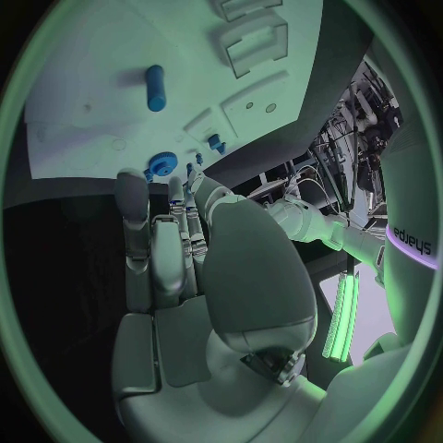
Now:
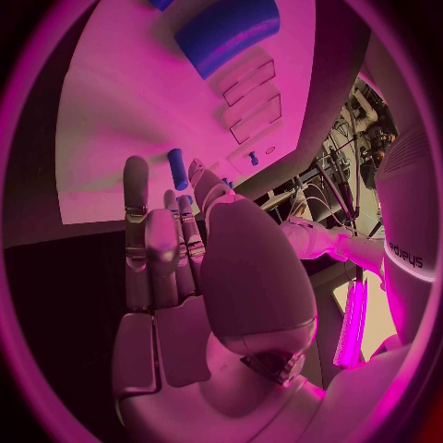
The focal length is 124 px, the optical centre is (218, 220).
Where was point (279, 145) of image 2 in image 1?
[280, 105]
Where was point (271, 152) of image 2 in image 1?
[272, 112]
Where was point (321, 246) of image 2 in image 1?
[315, 231]
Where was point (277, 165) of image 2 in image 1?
[275, 137]
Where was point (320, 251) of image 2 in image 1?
[314, 236]
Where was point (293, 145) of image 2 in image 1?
[295, 114]
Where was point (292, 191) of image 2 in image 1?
[285, 179]
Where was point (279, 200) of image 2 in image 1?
[271, 187]
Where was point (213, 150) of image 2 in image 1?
[205, 89]
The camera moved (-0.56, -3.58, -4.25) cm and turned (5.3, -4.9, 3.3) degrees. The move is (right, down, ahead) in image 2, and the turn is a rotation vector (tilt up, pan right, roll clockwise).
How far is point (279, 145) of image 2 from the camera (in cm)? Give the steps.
Match in image 1: (280, 105)
Lens distortion: too large to triangulate
Depth by eye ≈ 23.1 cm
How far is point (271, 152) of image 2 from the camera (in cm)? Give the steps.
Match in image 1: (272, 112)
Lens distortion: too large to triangulate
Depth by eye ≈ 24.6 cm
